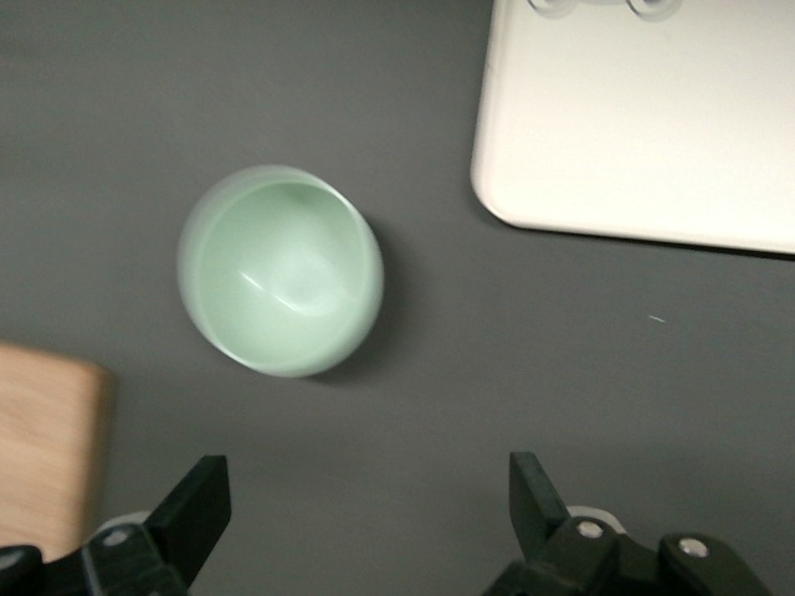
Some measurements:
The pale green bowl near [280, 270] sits 37.6 centimeters from the camera.
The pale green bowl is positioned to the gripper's left.
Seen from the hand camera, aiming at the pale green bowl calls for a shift up.
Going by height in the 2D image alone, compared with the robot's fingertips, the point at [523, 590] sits lower.
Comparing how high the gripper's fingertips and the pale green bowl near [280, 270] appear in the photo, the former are lower.
